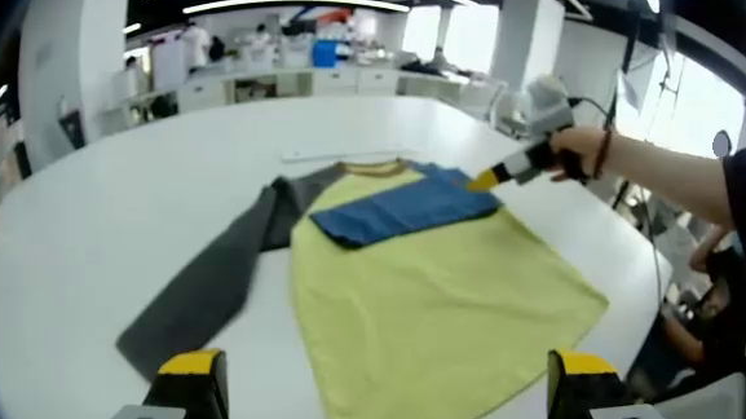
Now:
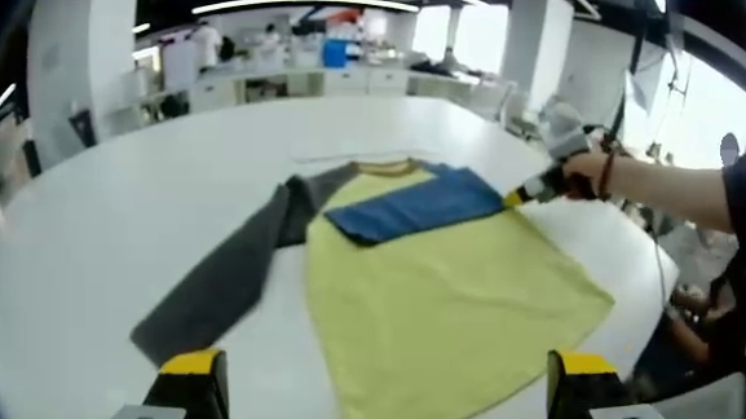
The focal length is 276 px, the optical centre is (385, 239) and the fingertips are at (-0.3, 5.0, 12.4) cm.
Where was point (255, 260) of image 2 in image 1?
[239, 265]
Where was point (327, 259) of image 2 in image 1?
[313, 263]
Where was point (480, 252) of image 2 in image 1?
[471, 254]
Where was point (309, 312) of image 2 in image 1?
[295, 318]
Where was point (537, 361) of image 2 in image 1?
[531, 365]
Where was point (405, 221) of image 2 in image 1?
[393, 223]
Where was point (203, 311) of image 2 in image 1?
[185, 319]
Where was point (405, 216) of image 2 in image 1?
[393, 218]
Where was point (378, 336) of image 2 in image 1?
[366, 343]
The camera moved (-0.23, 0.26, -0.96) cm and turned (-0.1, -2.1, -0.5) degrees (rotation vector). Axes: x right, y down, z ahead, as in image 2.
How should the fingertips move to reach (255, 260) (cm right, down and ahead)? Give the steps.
Match in image 1: (239, 265)
Lens distortion: too large to triangulate
Depth by eye ≈ 28.6 cm
Right of the camera ≈ -14.6 cm
Down from the camera ≈ 2.3 cm
From the fingertips = (right, down, depth) - fingertips = (-14.6, 2.3, 28.6) - (-0.3, 5.0, 12.4) = (-14.3, -2.7, 16.2) cm
Is that point where the fingertips would close? no
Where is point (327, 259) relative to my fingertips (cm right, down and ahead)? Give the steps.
Match in image 1: (313, 263)
Lens distortion: small
Corrected for the turn = (313, 263) rotated by (0.1, 2.1, 0.5) degrees = (324, 262)
Shift in x = 324 - 327 = -3 px, too small to triangulate
Depth by eye ≈ 30.4 cm
Right of the camera = (x - centre x) · depth / focal length = (327 - 385) · 30.4 / 276 = -6.4 cm
Down from the camera = (y - centre y) · depth / focal length = (259 - 239) · 30.4 / 276 = 2.2 cm
From the fingertips = (right, down, depth) - fingertips = (-6.4, 2.2, 30.4) - (-0.3, 5.0, 12.4) = (-6.1, -2.8, 18.0) cm
Is that point where the fingertips would close? no
